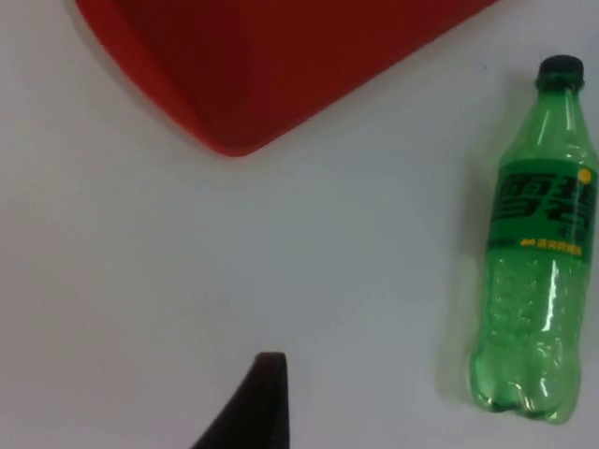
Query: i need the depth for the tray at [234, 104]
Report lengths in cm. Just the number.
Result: 42.2
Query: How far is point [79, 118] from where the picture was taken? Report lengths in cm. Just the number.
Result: 41.8
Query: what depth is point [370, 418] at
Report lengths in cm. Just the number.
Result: 37.5
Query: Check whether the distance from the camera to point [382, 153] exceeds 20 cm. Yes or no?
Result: yes
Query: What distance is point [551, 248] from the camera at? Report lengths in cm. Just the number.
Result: 35.4
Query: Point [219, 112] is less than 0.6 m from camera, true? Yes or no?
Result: yes
